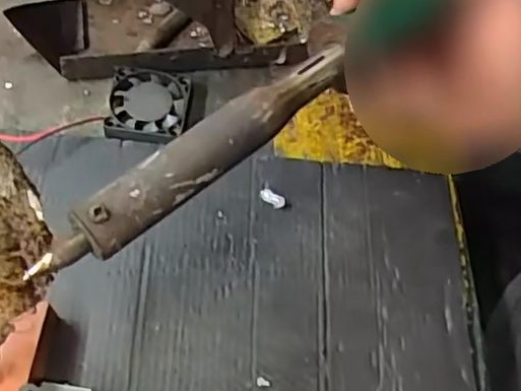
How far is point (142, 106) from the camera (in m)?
0.323
